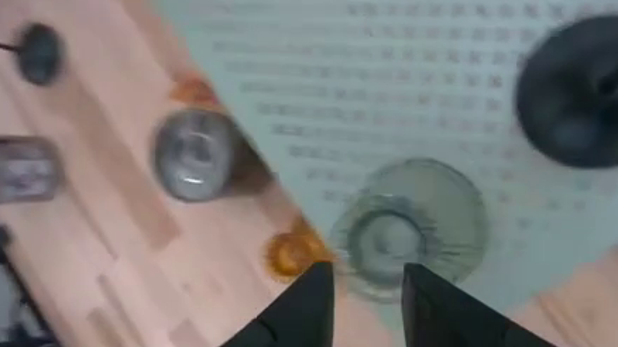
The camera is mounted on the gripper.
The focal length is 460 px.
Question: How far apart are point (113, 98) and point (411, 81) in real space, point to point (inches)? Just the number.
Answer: 14.8

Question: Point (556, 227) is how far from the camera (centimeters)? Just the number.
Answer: 21.3

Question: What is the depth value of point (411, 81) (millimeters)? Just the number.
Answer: 239

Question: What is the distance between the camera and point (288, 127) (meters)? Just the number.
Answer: 0.266

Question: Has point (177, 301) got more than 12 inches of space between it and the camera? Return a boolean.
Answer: true

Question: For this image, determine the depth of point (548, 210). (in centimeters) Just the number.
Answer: 21.4

